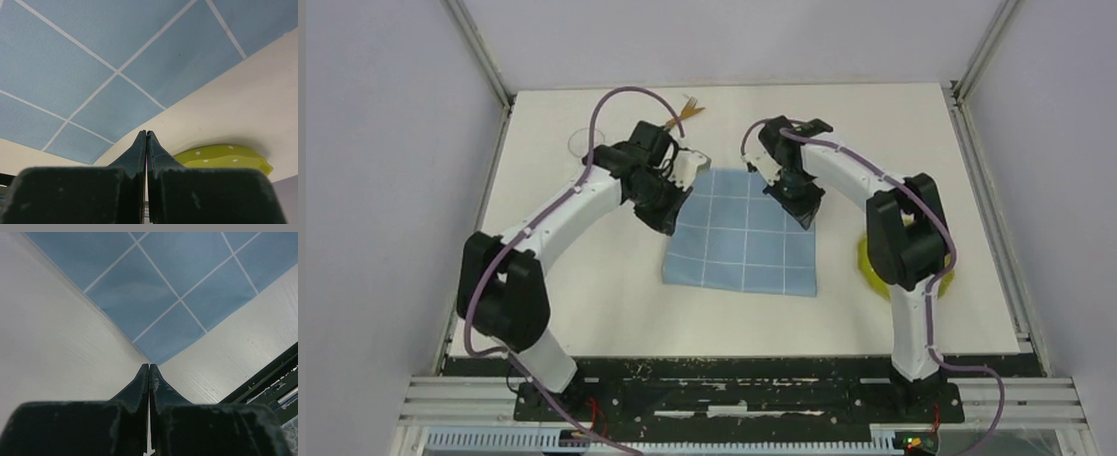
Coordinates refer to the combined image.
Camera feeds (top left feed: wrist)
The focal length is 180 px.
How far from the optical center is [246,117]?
21.1cm

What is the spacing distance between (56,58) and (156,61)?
0.077 m

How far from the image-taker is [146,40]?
13.2 centimetres

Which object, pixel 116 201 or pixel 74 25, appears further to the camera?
pixel 74 25

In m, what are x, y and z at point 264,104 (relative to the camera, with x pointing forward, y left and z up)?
(0.197, -0.126, 0.009)

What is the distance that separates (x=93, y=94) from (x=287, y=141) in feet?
0.912

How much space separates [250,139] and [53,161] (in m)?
0.278

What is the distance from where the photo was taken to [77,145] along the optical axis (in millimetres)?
227

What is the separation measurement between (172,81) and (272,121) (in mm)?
148

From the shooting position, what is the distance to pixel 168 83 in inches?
6.44

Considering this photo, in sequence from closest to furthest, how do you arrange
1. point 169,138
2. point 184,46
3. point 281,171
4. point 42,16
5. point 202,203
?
point 202,203
point 42,16
point 184,46
point 169,138
point 281,171

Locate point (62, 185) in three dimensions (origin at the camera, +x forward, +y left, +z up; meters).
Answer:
(0.032, 0.015, -0.013)

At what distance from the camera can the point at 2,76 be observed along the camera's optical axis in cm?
14.4

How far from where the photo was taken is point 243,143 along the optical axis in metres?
0.259

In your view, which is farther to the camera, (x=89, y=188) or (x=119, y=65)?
(x=119, y=65)

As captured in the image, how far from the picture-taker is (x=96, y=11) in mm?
115

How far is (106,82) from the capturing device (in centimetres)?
15.7

